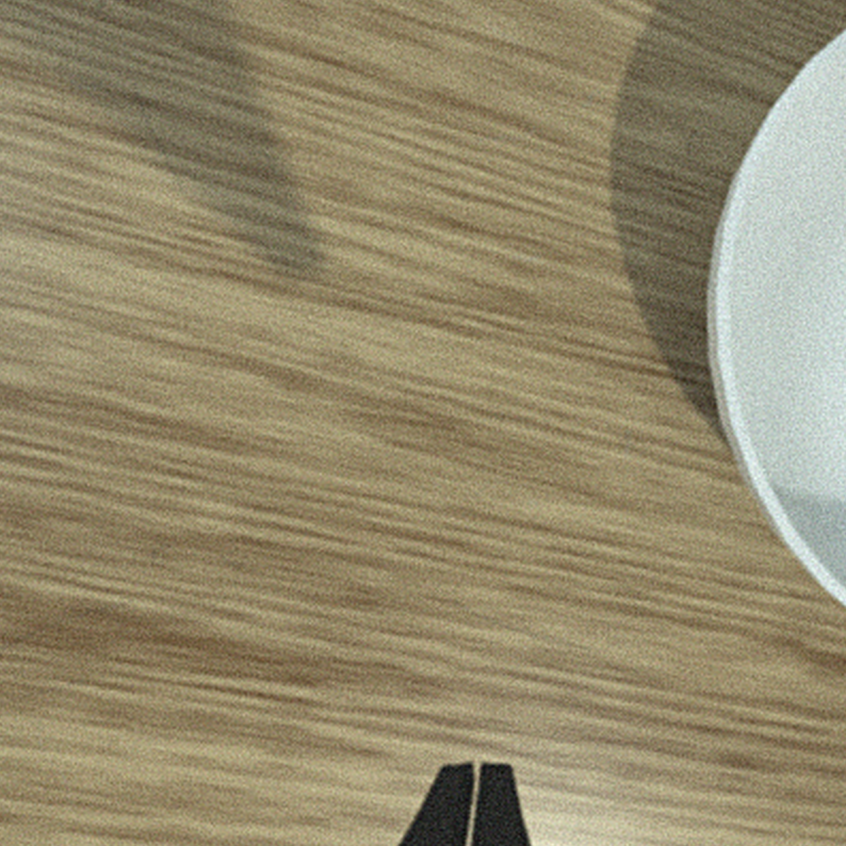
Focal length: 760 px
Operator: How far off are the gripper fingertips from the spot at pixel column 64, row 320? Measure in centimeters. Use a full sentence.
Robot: Right now, the spot at pixel column 64, row 320 is 14.9 cm from the gripper tips.
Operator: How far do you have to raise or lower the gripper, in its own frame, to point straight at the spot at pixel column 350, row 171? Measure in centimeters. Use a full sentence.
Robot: The vertical component of the spot at pixel column 350, row 171's offset from the gripper axis, in the wrist image, is 10.3 cm up.
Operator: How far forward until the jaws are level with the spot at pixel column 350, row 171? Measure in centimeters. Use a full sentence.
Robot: The remaining forward travel before the fingers are even with the spot at pixel column 350, row 171 is 10.3 cm.
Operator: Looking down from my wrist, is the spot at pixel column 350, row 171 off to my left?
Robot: Yes
